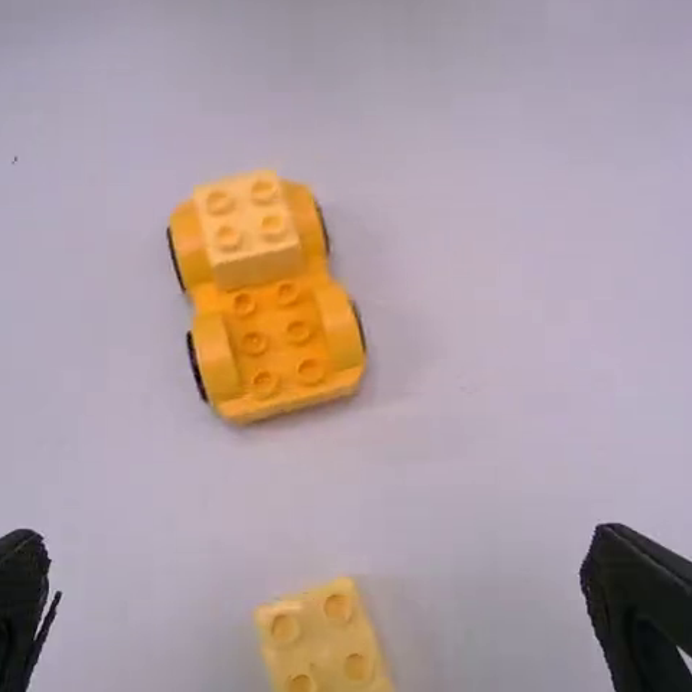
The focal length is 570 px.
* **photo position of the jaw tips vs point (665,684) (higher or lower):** Higher.
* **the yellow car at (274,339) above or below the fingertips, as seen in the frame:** Above.
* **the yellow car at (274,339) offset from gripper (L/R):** Left by 16 mm.
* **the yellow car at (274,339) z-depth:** 202 mm.
